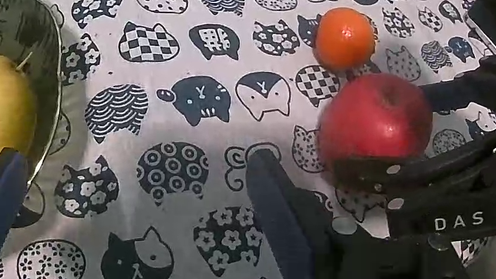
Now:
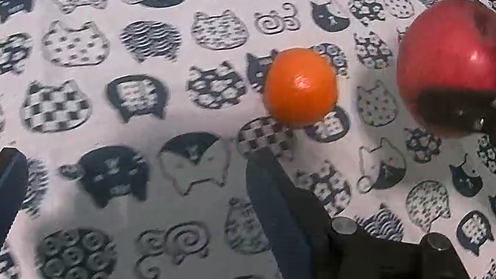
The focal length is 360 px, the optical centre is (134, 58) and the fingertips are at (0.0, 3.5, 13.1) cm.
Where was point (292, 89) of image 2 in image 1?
[340, 38]
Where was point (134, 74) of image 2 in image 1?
[211, 23]
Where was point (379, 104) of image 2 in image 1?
[405, 65]
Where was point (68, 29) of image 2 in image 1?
out of view
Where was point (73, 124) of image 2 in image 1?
[166, 57]
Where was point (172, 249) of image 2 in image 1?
[252, 164]
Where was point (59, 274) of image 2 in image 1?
[160, 183]
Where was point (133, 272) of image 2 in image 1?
[222, 182]
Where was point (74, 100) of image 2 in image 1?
[165, 39]
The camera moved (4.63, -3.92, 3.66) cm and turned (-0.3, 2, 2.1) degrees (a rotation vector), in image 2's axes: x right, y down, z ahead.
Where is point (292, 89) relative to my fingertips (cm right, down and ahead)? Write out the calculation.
In image 1: (340, 38)
Lens distortion: too large to triangulate
Estimated depth ≈ 19.0 cm
Right of the camera ≈ 9.0 cm
Down from the camera ≈ 1.8 cm
Offset = (right, down, depth) − fingertips = (9.0, 1.8, 19.0) − (0.0, 3.5, 13.1) = (9.0, -1.7, 5.9) cm
Between the fingers? no
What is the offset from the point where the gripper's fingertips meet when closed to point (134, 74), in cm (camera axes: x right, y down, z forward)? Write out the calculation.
In image 1: (211, 23)
Lens distortion: small
With the camera's turn undone = (211, 23) rotated by (0.3, -2, -2.1) degrees = (197, 19)
Disparity in x = 197 − 134 = 63 px
Pixels from centre = 197 − 134 = 63 px
Depth = (focal length × move right − pixels from centre × move ahead) / disparity = (360 × 4.63 − 63 × 3.66) / 63 = (1666.8 − 230.58) / 63 = 1436.22 / 63 = 22.8 cm
Right of the camera = (x − centre x) × depth / focal length = (134 − 134) × 22.8 / 360 = 0.0 cm
Down from the camera = (y − centre y) × depth / focal length = (74 − 58) × 22.8 / 360 = 1.0 cm
Offset = (right, down, depth) − fingertips = (0.0, 1.0, 22.8) − (0.0, 3.5, 13.1) = (0.0, -2.5, 9.7) cm
Between the fingers? no
